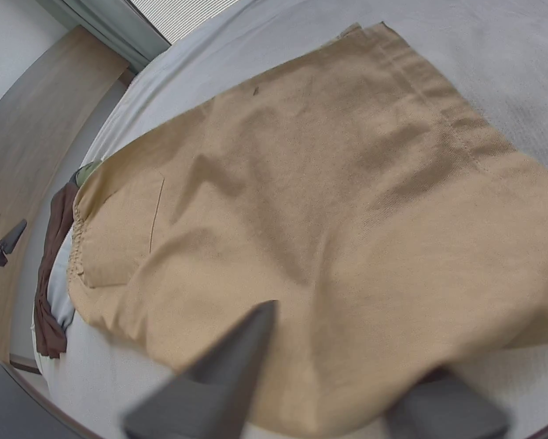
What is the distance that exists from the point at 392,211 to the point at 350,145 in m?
0.046

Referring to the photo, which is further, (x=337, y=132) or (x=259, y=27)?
(x=259, y=27)

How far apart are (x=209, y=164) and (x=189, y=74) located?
0.374 m

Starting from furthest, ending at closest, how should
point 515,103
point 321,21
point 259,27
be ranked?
point 259,27, point 321,21, point 515,103

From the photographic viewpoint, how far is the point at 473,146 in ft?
0.267

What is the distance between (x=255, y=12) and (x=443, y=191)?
1.942 feet

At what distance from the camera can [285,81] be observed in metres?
0.179

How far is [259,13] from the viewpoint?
395 millimetres

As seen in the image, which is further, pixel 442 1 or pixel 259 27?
pixel 259 27

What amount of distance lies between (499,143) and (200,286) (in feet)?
0.615

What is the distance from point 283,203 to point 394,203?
0.207ft

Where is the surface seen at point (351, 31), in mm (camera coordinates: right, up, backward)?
(65, 167, -154)

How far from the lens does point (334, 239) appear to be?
12.1 cm

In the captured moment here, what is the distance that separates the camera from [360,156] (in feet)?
0.382

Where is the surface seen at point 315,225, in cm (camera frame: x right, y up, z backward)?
(2.2, -0.4, -11.9)

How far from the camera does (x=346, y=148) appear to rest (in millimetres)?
124

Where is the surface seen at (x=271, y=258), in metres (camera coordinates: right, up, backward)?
(-0.001, -0.021, -0.128)

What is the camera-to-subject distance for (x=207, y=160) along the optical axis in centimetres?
18.3

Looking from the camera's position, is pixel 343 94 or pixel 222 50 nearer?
pixel 343 94

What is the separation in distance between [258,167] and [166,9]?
133.0 cm

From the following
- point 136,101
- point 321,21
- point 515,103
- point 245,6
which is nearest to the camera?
point 515,103

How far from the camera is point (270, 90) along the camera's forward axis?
182mm

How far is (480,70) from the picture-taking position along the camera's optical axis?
0.297 ft
